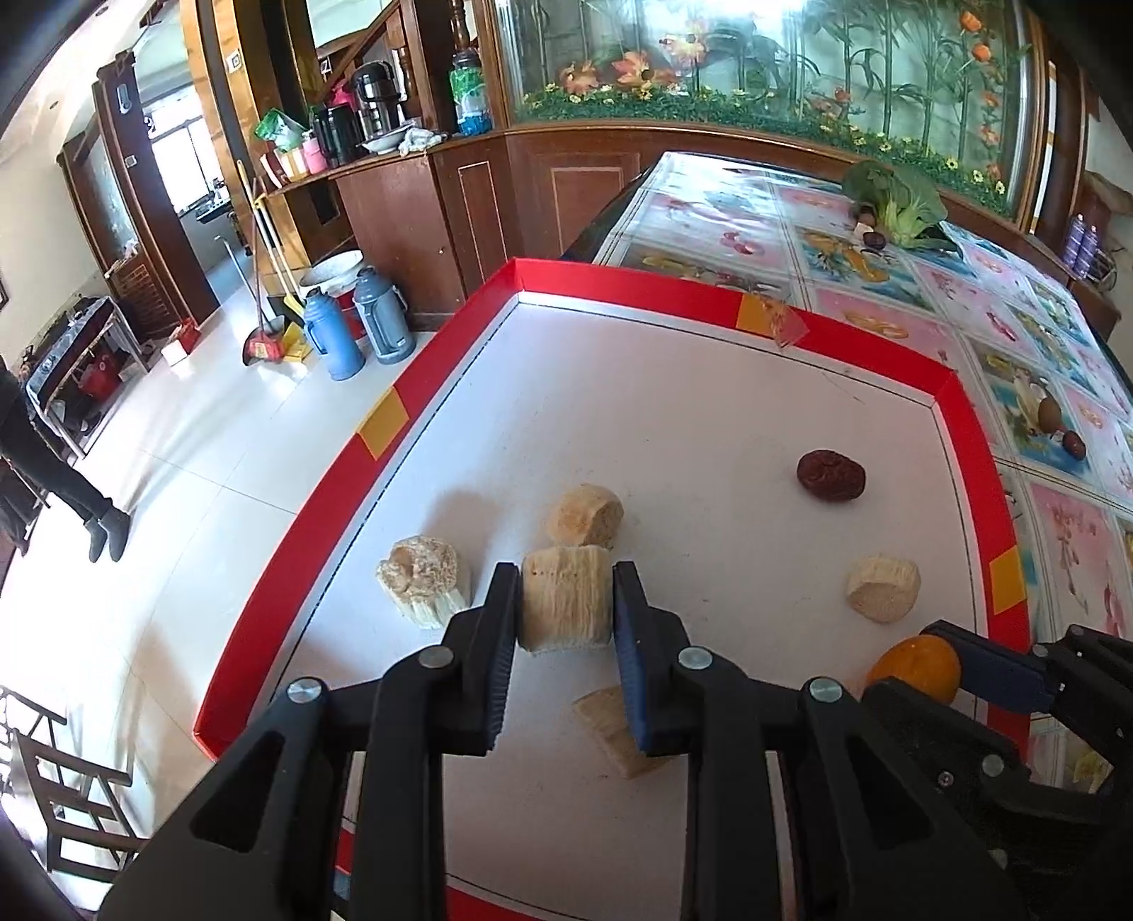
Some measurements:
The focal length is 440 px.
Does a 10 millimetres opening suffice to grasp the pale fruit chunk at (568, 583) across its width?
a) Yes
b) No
b) No
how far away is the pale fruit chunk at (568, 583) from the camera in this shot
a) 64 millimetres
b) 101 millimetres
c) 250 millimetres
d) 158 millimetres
b) 101 millimetres
